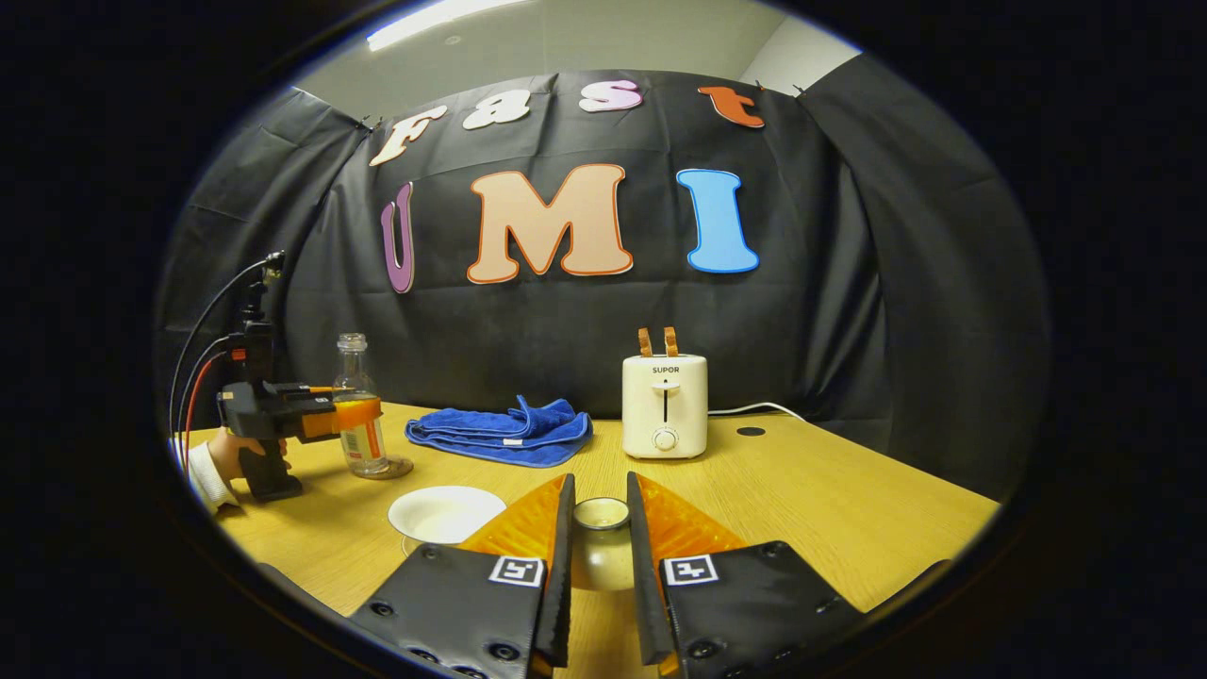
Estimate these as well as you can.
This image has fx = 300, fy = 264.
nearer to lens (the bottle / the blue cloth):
The bottle.
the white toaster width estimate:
12 centimeters.
